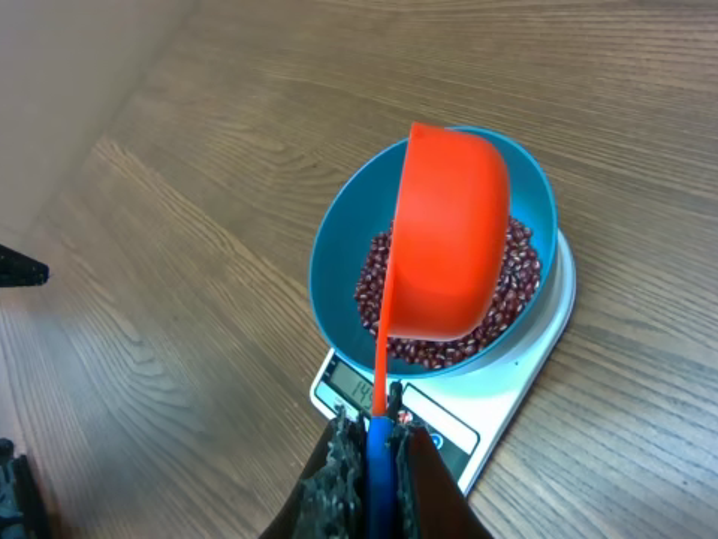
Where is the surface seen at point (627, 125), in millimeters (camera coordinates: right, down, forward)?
(210, -113, 362)

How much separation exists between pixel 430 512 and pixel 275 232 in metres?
0.49

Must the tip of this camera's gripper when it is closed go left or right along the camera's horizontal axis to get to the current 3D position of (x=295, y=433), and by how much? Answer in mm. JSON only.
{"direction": "left", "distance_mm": 60}

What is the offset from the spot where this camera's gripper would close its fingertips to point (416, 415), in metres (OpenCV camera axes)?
(0.035, 0.070, 0.250)

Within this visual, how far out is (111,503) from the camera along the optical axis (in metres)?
0.51

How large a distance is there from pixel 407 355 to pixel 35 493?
0.51m

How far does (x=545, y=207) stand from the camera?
28.0cm

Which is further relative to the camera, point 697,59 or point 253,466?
point 253,466

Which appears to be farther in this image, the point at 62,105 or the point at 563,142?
the point at 62,105

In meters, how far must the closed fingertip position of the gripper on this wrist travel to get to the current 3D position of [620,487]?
0.25

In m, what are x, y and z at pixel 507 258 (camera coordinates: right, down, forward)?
(0.101, -0.008, 0.322)

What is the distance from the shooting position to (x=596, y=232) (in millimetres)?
344

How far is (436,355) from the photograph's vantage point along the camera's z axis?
31.6cm

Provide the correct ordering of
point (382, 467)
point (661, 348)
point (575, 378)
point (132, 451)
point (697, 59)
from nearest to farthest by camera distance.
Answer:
point (382, 467) → point (661, 348) → point (575, 378) → point (697, 59) → point (132, 451)

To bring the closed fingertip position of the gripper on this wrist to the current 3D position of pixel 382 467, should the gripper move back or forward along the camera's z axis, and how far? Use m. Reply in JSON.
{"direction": "back", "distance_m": 0.018}

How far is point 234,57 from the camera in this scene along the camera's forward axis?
0.75 metres

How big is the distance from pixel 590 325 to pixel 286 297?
28.3cm

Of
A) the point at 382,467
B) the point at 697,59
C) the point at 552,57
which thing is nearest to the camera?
the point at 382,467

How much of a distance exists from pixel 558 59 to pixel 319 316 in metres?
0.32

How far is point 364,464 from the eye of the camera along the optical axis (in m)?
0.08

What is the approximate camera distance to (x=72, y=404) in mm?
613

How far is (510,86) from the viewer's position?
440mm

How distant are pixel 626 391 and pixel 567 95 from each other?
0.25m

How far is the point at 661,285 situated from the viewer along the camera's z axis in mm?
306

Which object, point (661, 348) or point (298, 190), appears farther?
point (298, 190)

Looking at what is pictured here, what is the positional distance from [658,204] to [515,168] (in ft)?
0.38

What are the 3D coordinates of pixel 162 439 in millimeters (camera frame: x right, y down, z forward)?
(-198, 172, 504)
